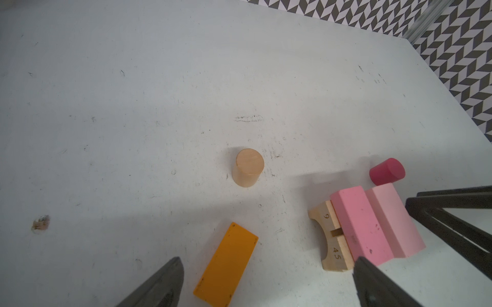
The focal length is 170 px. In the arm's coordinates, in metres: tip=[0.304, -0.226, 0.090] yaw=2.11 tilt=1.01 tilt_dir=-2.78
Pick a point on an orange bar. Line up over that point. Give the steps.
Orange bar: at (226, 264)
Where the gripper would land: (244, 270)
Error right in the image: about -0.015 m
Error up in the image: about 0.004 m
Image right, in the arm's axes = (cos(yaw), sin(yaw)) = (cos(2.11), sin(2.11)) = (-0.513, 0.858)
Image up, in the arm's axes = (-sin(yaw), cos(yaw)) = (-0.858, -0.513)
Move = error right * image right + error up * image up = -0.015 * (-0.513, 0.858) + 0.004 * (-0.858, -0.513) = (0.004, -0.015) m
Target = tip + move = (0.304, -0.226) + (0.004, -0.015) = (0.308, -0.241) m
Length of the move = sqrt(0.004^2 + (-0.015)^2) = 0.016 m
Lined up before moving (within 0.02 m)? 0.016 < 0.02, so yes
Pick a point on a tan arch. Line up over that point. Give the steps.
Tan arch: at (331, 239)
Where the gripper would land: (244, 270)
Error right in the image: about 0.079 m
Error up in the image: about 0.025 m
Image right, in the arm's axes = (cos(yaw), sin(yaw)) = (cos(2.11), sin(2.11)) = (-0.513, 0.858)
Image up, in the arm's axes = (-sin(yaw), cos(yaw)) = (-0.858, -0.513)
Move = error right * image right + error up * image up = 0.079 * (-0.513, 0.858) + 0.025 * (-0.858, -0.513) = (-0.062, 0.055) m
Target = tip + move = (0.304, -0.226) + (-0.062, 0.055) = (0.242, -0.171) m
Length of the move = sqrt((-0.062)^2 + 0.055^2) = 0.083 m
Lined up before moving (within 0.02 m)? 0.083 >= 0.02, so no
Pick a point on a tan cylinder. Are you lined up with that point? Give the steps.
Tan cylinder: at (247, 167)
Where the gripper would land: (244, 270)
Error right in the image: about -0.004 m
Error up in the image: about 0.083 m
Image right, in the arm's axes = (cos(yaw), sin(yaw)) = (cos(2.11), sin(2.11)) = (-0.513, 0.858)
Image up, in the arm's axes = (-sin(yaw), cos(yaw)) = (-0.858, -0.513)
Move = error right * image right + error up * image up = -0.004 * (-0.513, 0.858) + 0.083 * (-0.858, -0.513) = (-0.069, -0.046) m
Target = tip + move = (0.304, -0.226) + (-0.069, -0.046) = (0.235, -0.272) m
Length of the move = sqrt((-0.069)^2 + (-0.046)^2) = 0.083 m
Lined up (within 0.02 m)? 0.083 >= 0.02, so no
